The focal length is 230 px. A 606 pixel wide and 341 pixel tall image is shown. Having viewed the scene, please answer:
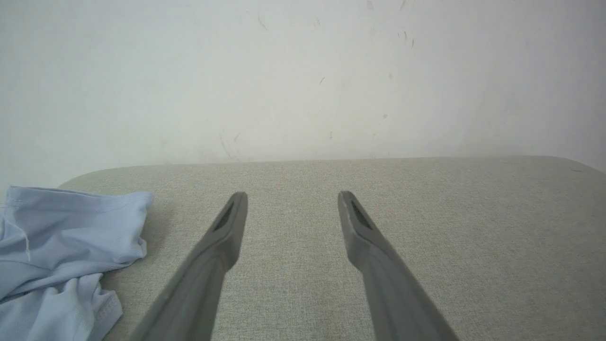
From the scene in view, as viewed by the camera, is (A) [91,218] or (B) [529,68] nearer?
(A) [91,218]

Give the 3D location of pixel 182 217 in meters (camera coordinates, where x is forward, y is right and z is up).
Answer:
(0.304, -0.155, -0.068)

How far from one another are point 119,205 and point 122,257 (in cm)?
6.7

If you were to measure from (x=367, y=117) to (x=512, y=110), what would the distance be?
1.217 ft

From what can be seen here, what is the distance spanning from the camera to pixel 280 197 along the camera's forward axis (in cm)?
33.6

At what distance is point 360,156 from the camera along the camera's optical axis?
61.3 cm

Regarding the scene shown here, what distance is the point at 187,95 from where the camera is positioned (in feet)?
1.675

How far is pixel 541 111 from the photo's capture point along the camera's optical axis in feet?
1.863

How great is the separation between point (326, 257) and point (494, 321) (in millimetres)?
153

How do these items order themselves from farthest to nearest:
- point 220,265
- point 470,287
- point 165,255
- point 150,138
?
1. point 150,138
2. point 165,255
3. point 470,287
4. point 220,265

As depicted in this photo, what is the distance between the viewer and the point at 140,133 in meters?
0.553

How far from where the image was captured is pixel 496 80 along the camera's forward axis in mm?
519

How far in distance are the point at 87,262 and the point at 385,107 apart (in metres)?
0.565

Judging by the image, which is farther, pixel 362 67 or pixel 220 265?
pixel 362 67

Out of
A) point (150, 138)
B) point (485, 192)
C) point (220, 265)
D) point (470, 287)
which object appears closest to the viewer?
point (220, 265)

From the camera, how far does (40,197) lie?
0.205 metres

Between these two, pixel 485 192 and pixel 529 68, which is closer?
pixel 485 192

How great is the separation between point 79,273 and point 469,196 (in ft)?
1.556

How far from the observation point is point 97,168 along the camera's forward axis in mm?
597

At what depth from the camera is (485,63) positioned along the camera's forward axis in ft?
1.630

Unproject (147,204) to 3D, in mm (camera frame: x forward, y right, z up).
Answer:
(268, -177, -46)

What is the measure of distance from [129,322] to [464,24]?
684mm

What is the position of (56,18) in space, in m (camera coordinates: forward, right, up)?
(0.413, -0.465, 0.282)
